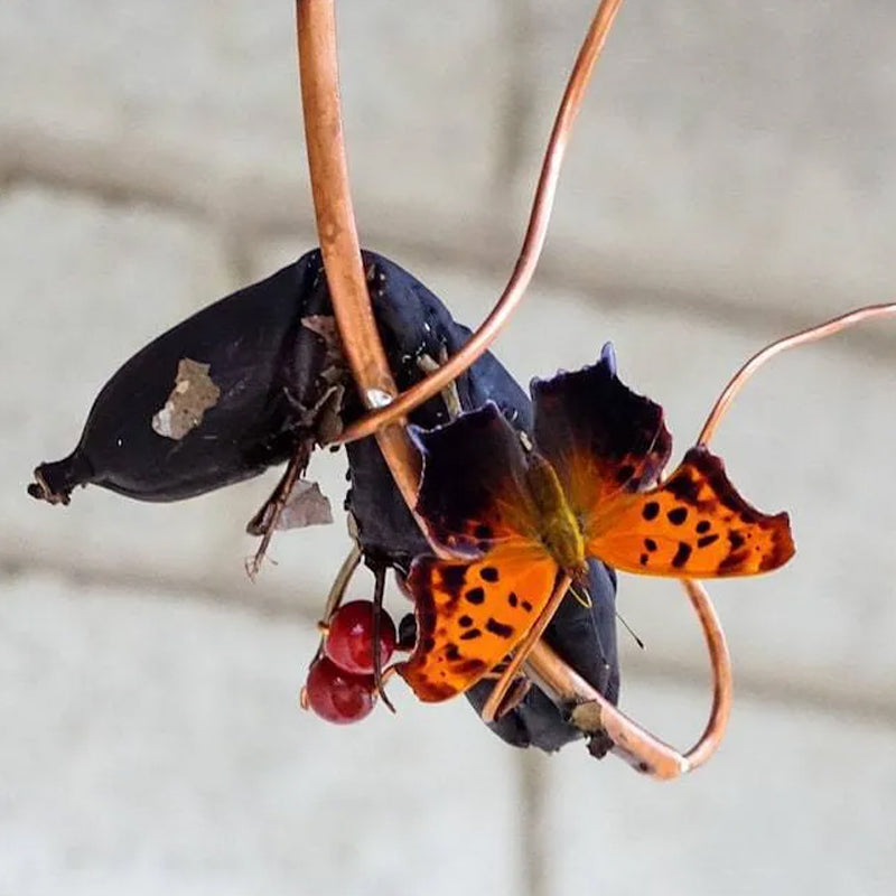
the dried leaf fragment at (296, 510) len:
1.3 cm
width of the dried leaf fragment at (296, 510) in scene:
0.6 cm
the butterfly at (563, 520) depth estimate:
33.6 cm
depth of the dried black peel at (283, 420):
36.1 cm
